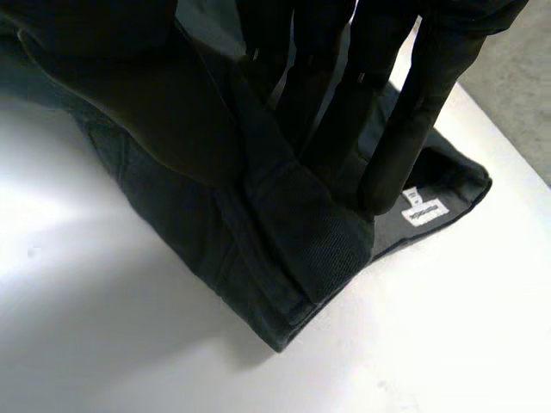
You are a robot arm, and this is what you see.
Find the depth of point (80, 308).
1: 25.7 centimeters
2: 14.0 centimeters
2
Between point (537, 338) and point (494, 163), which is further from where the shot was taken?
1: point (537, 338)
2: point (494, 163)
2
What's the straight distance from point (239, 345) over to point (245, 389)?
1.9 centimeters
Depth reading at point (469, 127)?
1: 52.0 centimeters
2: 28.8 centimeters
1
How far is point (80, 308) to point (537, 338)?
1: 64.0 centimeters
2: 35.6 centimeters
3: 206.0 centimeters
4: 114.8 centimeters
2
Camera-to-point (239, 345) range?
1: 24.6 centimeters
2: 37.0 centimeters
3: 16.3 centimeters
3
